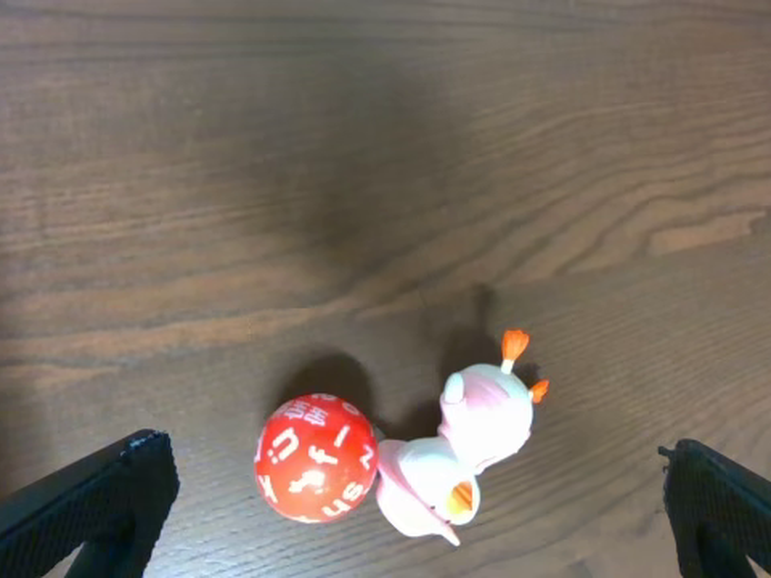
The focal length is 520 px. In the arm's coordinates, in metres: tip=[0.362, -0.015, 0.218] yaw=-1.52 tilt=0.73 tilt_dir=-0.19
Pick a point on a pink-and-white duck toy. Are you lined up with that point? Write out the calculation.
Pink-and-white duck toy: at (429, 466)
Spot straight below the gripper: (342, 451)
Offset right in the picture ≈ 0.048 m
Offset up in the picture ≈ -0.008 m
Picture right, in the arm's axes = (cos(yaw), sin(yaw)) = (cos(-1.52), sin(-1.52)) = (0.051, -0.999)
Picture up, in the arm's axes = (-sin(yaw), cos(yaw)) = (0.999, 0.051)
Move = offset right × picture right + offset up × picture up = 0.048 × (0.051, -0.999) + (-0.008) × (0.999, 0.051) = (-0.006, -0.048) m
New position = tip + move = (0.362, -0.015) + (-0.006, -0.048) = (0.356, -0.063) m
Distance to move = √((-0.006)² + (-0.048)²) = 0.048 m
Lined up (within 0.02 m)? 0.048 ≥ 0.02, so no
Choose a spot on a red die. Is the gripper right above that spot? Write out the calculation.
Red die: at (315, 459)
Spot straight below the gripper: (342, 451)
Offset right in the picture ≈ -0.012 m
Offset up in the picture ≈ -0.004 m
Picture right, in the arm's axes = (cos(yaw), sin(yaw)) = (cos(-1.52), sin(-1.52)) = (0.051, -0.999)
Picture up, in the arm's axes = (-sin(yaw), cos(yaw)) = (0.999, 0.051)
Move = offset right × picture right + offset up × picture up = -0.012 × (0.051, -0.999) + (-0.004) × (0.999, 0.051) = (-0.005, 0.012) m
New position = tip + move = (0.362, -0.015) + (-0.005, 0.012) = (0.357, -0.003) m
Distance to move = √((-0.005)² + 0.012²) = 0.013 m
Lined up (within 0.02 m)? 0.013 < 0.02, so yes
